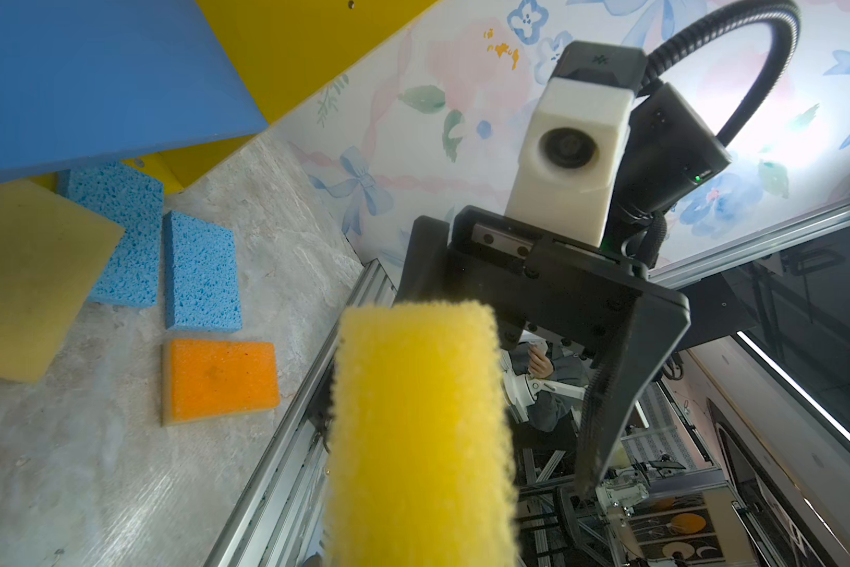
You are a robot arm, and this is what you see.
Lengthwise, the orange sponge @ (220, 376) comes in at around 11.2cm.
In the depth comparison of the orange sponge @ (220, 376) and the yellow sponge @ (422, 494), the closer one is the yellow sponge.
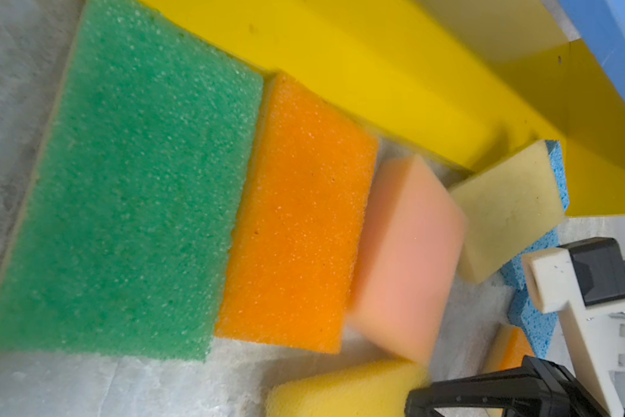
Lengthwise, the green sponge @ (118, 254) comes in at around 11.4cm.
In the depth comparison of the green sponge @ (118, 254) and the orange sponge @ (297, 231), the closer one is the green sponge.
